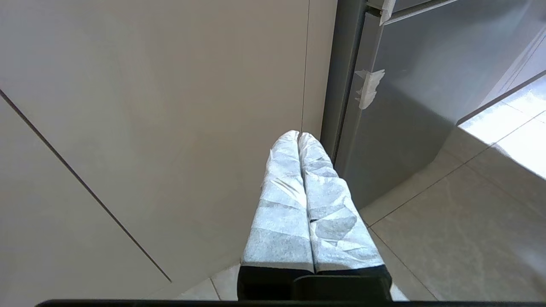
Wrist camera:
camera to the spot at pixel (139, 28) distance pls 35.3 centimetres
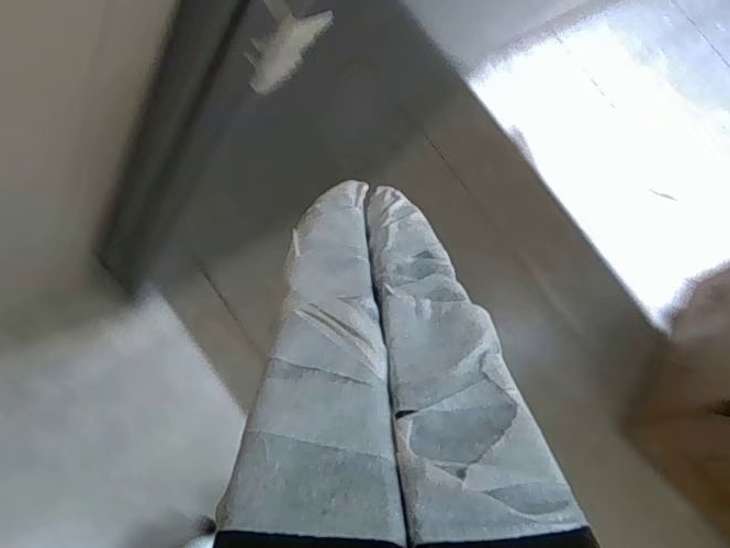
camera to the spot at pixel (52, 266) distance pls 75.1 centimetres
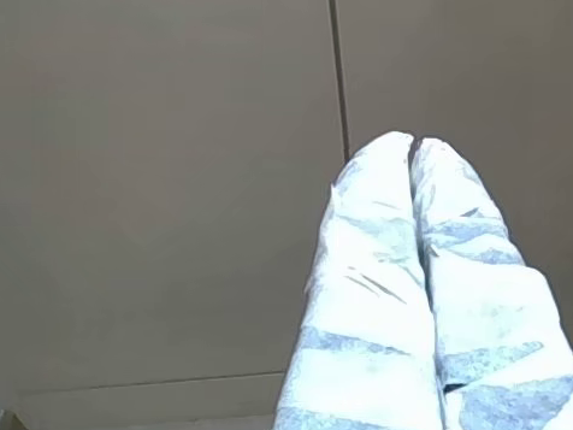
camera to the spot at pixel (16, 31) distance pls 59.9 centimetres
